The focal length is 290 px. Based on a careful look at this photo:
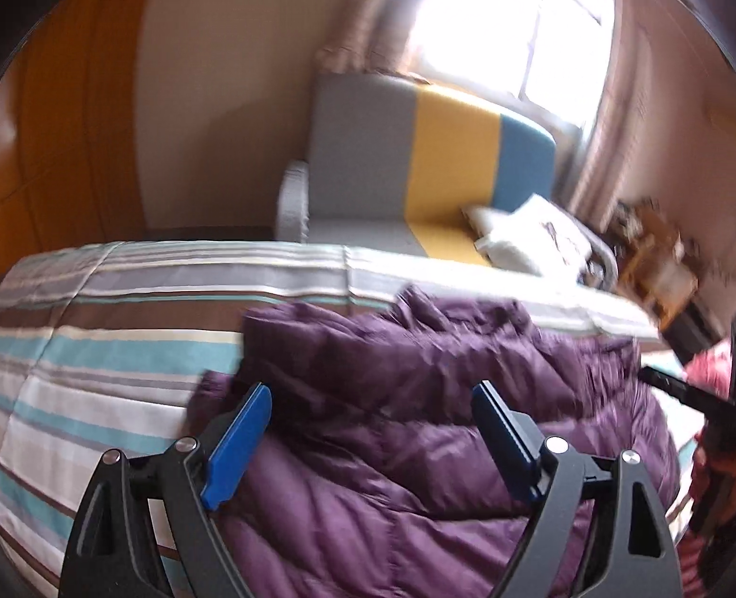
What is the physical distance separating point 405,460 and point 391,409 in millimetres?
39

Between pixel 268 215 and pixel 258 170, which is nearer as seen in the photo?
pixel 258 170

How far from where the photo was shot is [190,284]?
0.322 meters

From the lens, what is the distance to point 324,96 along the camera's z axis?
835 millimetres

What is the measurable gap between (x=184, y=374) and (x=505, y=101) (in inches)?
67.12

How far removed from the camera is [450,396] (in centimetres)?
20.7

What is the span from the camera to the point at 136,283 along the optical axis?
0.308 m

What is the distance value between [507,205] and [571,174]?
68.2 centimetres

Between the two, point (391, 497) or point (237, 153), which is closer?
point (391, 497)

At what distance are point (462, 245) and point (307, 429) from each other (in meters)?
0.925

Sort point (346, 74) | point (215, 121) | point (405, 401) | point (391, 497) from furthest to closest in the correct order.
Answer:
point (215, 121) > point (346, 74) > point (405, 401) > point (391, 497)

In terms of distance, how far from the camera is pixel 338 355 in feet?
0.631

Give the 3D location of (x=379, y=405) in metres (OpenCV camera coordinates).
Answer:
(0.008, 0.076, 0.199)

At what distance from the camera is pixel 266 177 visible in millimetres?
1243

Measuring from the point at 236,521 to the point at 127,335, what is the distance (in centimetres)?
24.1

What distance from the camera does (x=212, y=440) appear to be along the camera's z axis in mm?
70

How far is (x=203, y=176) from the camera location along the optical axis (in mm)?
1181

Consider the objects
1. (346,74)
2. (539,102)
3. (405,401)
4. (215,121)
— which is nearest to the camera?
(405,401)

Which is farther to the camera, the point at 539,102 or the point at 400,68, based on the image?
the point at 539,102

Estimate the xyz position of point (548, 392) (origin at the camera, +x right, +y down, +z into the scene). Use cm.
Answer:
(16.2, 8.2, 21.7)

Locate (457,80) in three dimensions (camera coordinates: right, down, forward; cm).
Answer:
(44.1, -108.5, 110.3)

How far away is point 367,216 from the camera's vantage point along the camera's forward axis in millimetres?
1053

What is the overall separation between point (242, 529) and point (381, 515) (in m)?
0.090
